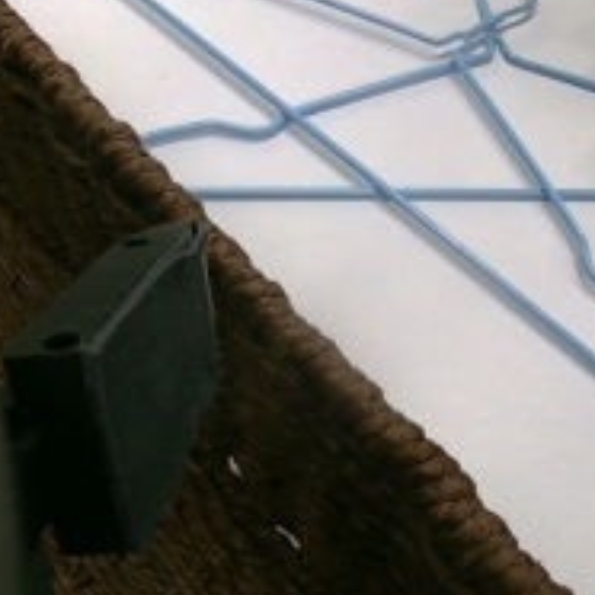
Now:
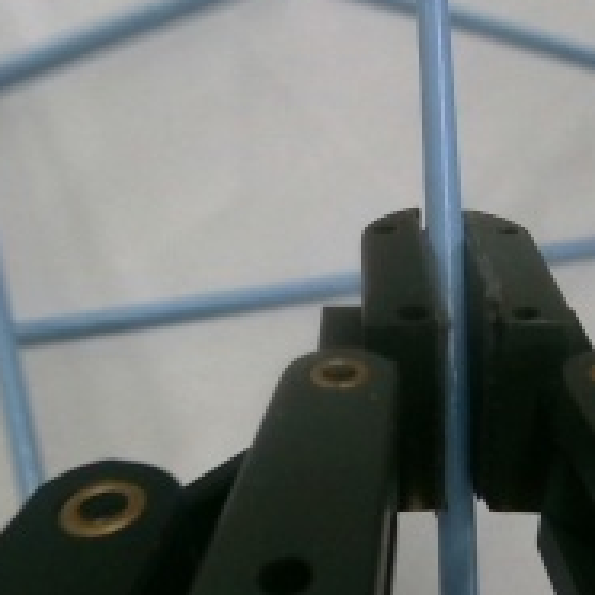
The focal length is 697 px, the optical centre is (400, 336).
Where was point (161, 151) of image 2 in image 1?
[443, 129]
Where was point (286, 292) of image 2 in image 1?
[508, 193]
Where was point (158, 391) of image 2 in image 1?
[451, 225]
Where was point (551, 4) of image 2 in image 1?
out of view
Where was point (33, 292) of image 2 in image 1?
[392, 179]
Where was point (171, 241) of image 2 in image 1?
[452, 166]
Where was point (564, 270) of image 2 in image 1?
out of view
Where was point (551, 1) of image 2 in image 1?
out of view
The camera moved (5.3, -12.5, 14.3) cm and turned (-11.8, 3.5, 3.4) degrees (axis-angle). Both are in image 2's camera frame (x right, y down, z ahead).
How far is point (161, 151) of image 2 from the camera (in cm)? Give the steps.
Match in image 1: (443, 129)
Lens distortion: small
Without the rotation = (443, 129) rotated by (11.8, -3.5, -3.4) degrees = (384, -41)
Parallax in x = 384 - 161 = 223 px
Pixels from centre = 384 - 400 = -16 px
Depth = (focal length * move right - pixels from centre * move ahead) / parallax = (697 * 5.3 - (-16) * 14.3) / 223 = (3694.1 - (-228.8)) / 223 = 3922.9 / 223 = 17.6 cm
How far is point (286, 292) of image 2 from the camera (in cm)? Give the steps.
Match in image 1: (508, 193)
Lens distortion: small
Without the rotation = (508, 193) rotated by (11.8, -3.5, -3.4) degrees = (457, 31)
Parallax in y = 31 - 292 = -261 px
Pixels from centre = 31 - 336 = -305 px
Depth = (focal length * move down - pixels from centre * move ahead) / parallax = (697 * (-12.5) - (-305) * 14.3) / (-261) = (-8712.5 - (-4361.5)) / (-261) = -4351 / (-261) = 16.7 cm
